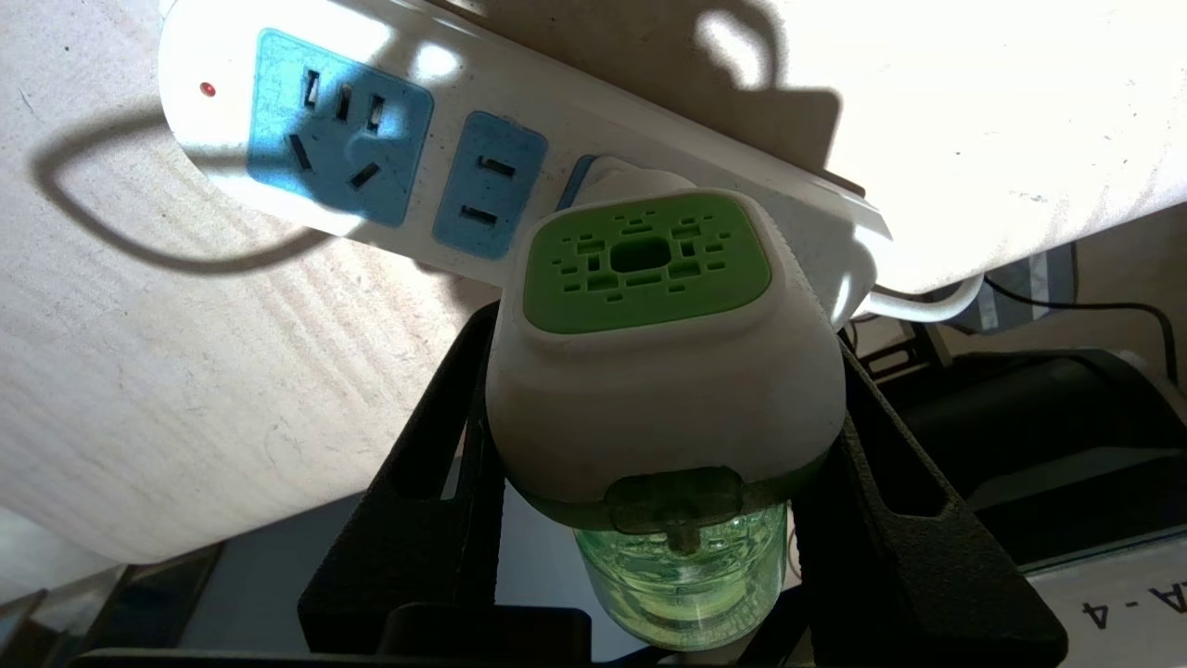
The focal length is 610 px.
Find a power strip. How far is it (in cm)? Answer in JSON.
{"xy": [397, 131], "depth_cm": 13.3}
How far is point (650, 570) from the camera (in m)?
0.11
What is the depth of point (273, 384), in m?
0.21
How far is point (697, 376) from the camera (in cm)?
8.1
